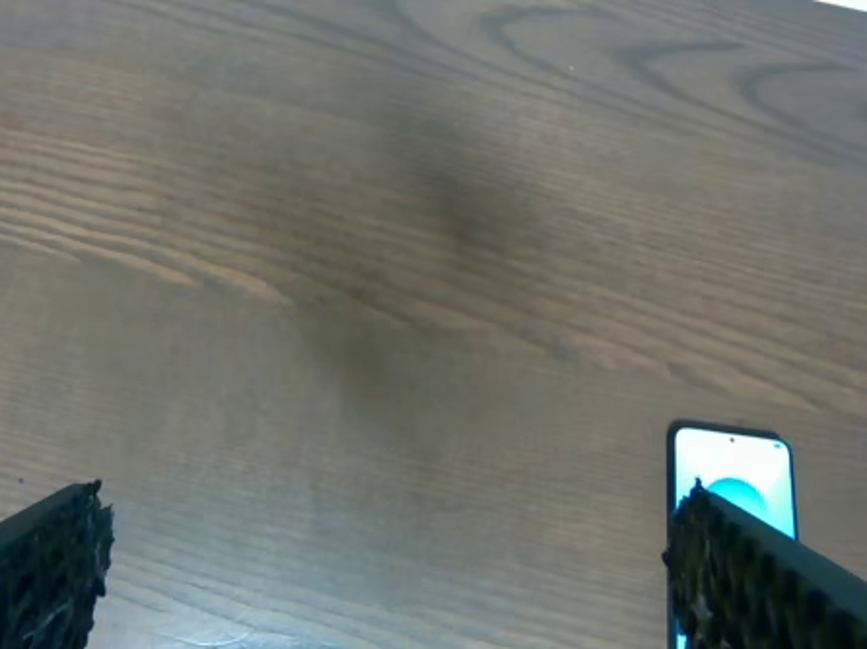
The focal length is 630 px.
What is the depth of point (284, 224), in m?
0.409
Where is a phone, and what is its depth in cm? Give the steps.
Position in the image: (729, 455)
Edges: (670, 467), (793, 486)
Span in pixels = √((793 - 670)² + (486 - 467)²) = 124 px
Actual span ≈ 7.5 cm
Distance from the camera = focal length × actual span / span in pixels = 630 × 7.5 / 124 = 38.1 cm
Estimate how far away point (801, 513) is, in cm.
37.9
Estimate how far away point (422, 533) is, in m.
0.356
